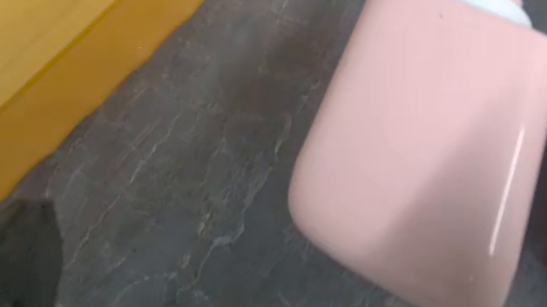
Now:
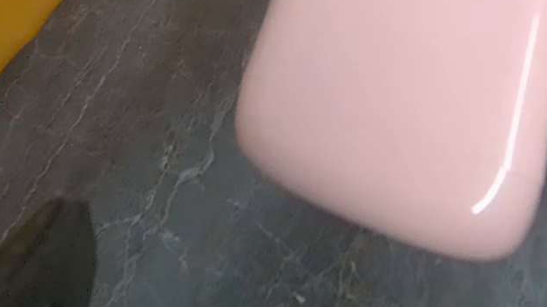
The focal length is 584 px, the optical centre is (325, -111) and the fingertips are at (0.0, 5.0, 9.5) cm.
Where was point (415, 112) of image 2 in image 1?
[425, 204]
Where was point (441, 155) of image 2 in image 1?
[442, 239]
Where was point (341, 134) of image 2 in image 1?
[368, 214]
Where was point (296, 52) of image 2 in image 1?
[336, 151]
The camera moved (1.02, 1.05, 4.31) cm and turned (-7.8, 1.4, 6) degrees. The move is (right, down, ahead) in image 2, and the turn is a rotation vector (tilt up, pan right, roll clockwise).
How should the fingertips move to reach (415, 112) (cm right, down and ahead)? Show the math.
In image 1: (425, 204)
Lens distortion: small, but non-square pixels can throw off triangulation
Depth: about 9.6 cm
Right of the camera: about 1.5 cm
Down from the camera: about 3.4 cm
From the fingertips = (right, down, depth) - fingertips = (1.5, 3.4, 9.6) - (0.0, 5.0, 9.5) = (1.5, -1.6, 0.1) cm
Between the fingers? maybe
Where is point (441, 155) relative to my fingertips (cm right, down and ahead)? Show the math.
In image 1: (442, 239)
Lens distortion: small, but non-square pixels can throw off triangulation
Depth: about 9.3 cm
Right of the camera: about 1.8 cm
Down from the camera: about 4.0 cm
From the fingertips = (right, down, depth) - fingertips = (1.8, 4.0, 9.3) - (0.0, 5.0, 9.5) = (1.8, -1.0, -0.2) cm
Between the fingers? maybe
